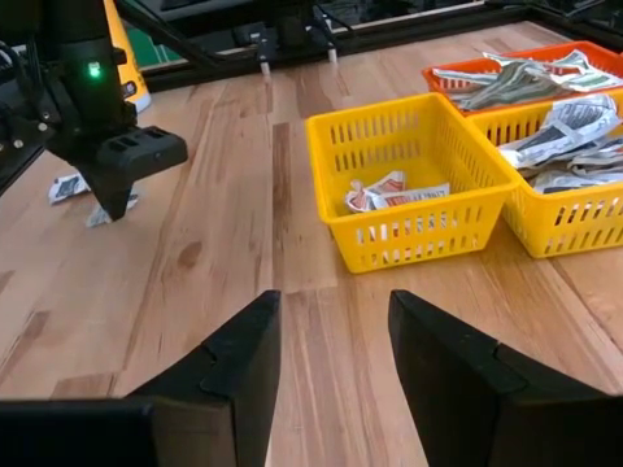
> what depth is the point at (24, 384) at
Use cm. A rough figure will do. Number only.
25
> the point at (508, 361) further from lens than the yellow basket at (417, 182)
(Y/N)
N
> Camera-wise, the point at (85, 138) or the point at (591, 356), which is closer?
point at (591, 356)
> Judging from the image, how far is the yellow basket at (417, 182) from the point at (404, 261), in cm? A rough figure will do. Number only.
10
